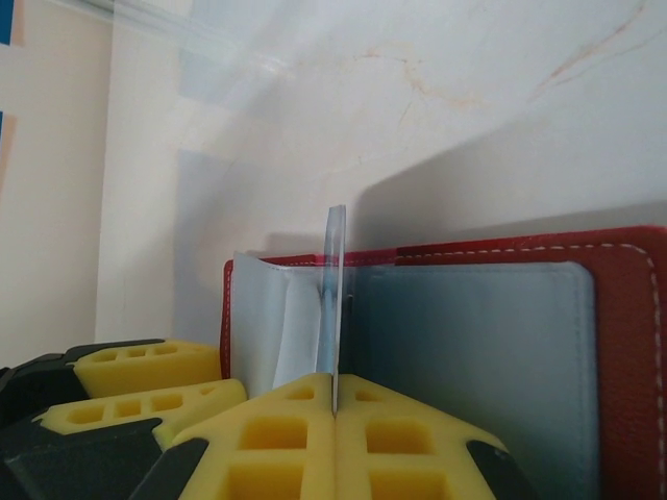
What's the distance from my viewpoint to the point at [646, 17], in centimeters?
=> Somewhere near 6.9 cm.
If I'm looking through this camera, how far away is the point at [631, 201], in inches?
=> Roughly 2.7 in.
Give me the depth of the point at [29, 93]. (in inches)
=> I'd say 24.6 in.
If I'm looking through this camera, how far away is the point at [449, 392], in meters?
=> The camera is 0.092 m from the point at [449, 392].
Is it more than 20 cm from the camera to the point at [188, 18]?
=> Yes.
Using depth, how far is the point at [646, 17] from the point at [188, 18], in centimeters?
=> The distance is about 30.9 cm.
